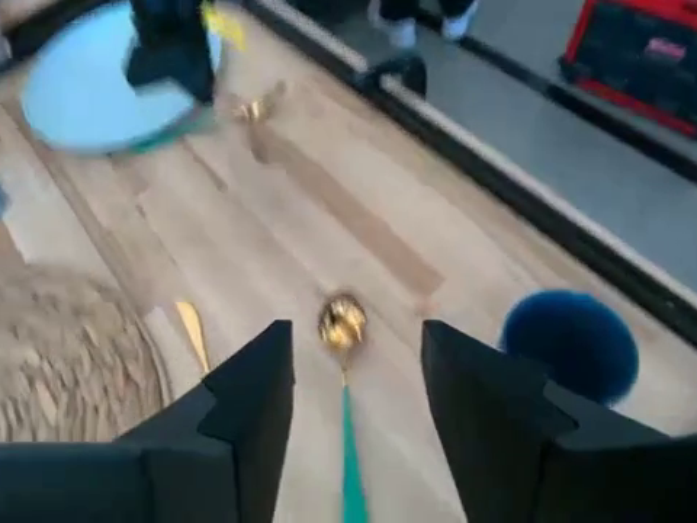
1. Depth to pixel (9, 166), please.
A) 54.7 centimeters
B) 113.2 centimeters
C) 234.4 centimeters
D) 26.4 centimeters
A)
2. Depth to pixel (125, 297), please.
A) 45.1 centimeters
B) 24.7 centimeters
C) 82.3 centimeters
A)
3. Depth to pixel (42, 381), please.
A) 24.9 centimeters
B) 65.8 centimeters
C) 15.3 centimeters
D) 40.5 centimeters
D)
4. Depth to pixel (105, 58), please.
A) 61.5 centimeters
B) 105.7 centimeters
A)
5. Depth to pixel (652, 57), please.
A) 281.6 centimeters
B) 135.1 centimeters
B)
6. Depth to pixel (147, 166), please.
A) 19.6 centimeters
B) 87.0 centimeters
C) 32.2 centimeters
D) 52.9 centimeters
D)
